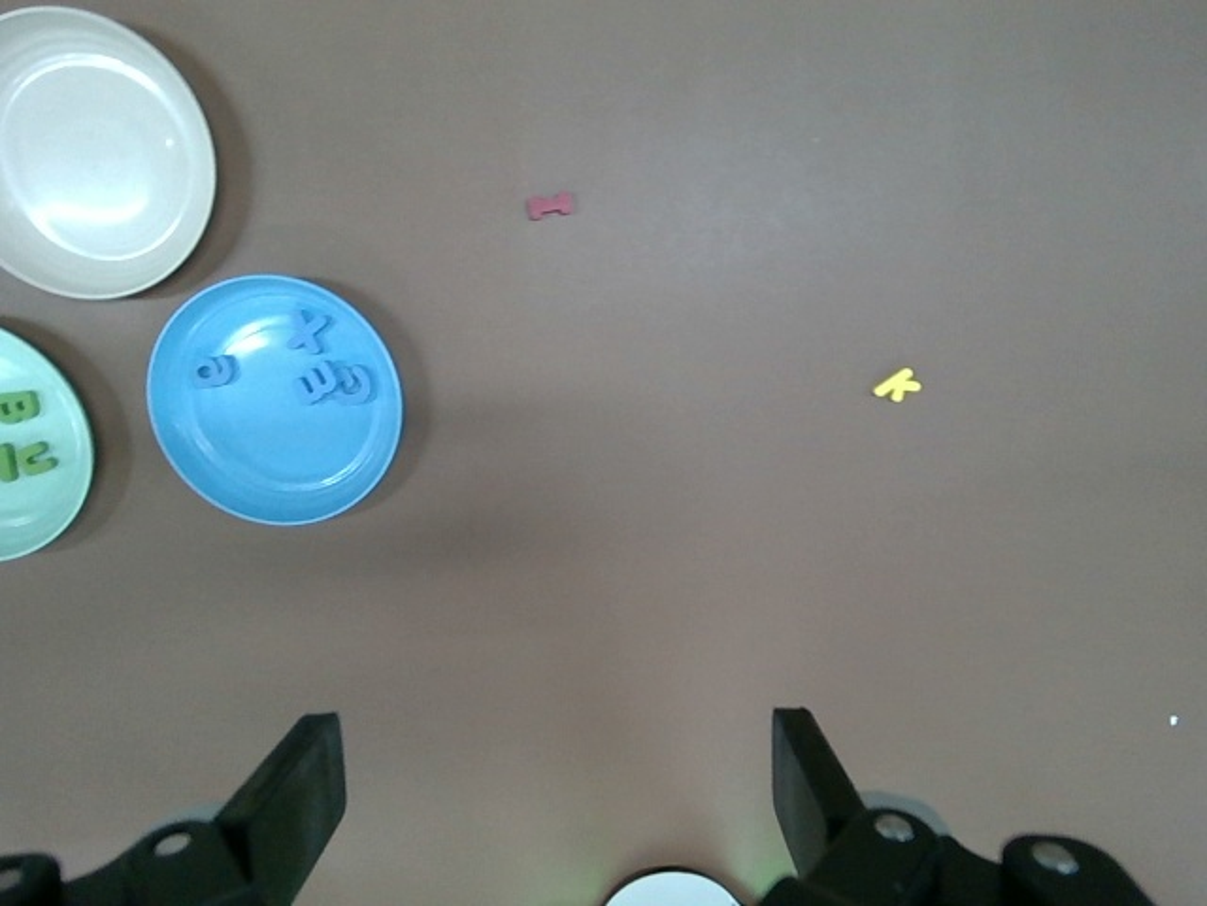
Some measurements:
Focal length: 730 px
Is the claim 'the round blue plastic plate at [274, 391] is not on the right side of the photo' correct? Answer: yes
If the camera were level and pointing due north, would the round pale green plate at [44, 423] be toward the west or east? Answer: west
